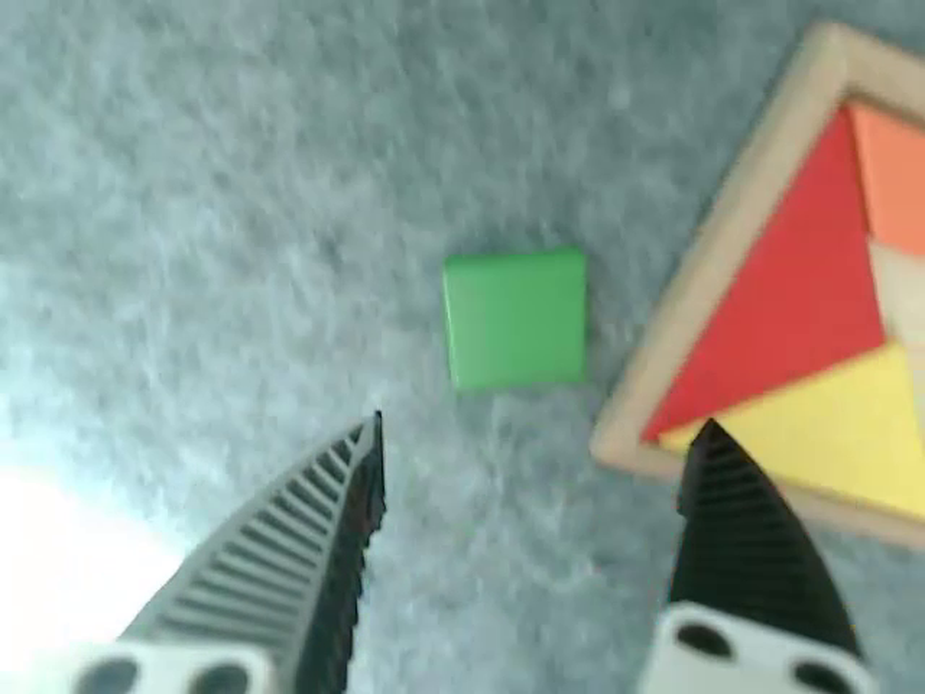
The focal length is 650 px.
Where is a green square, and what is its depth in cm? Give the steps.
Location: (516, 317)
Edges: (445, 324), (585, 316)
Apparent size = sqrt((585 - 445)**2 + (324 - 316)**2) = 140 px
Actual size ~ 3.4 cm
Depth = focal length * actual size / apparent size = 650 * 3.4 / 140 = 15.8 cm
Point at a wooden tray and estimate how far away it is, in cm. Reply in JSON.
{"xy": [720, 232], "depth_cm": 14.9}
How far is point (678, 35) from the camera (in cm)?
13.6
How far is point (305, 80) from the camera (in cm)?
13.8
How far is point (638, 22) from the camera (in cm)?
13.4
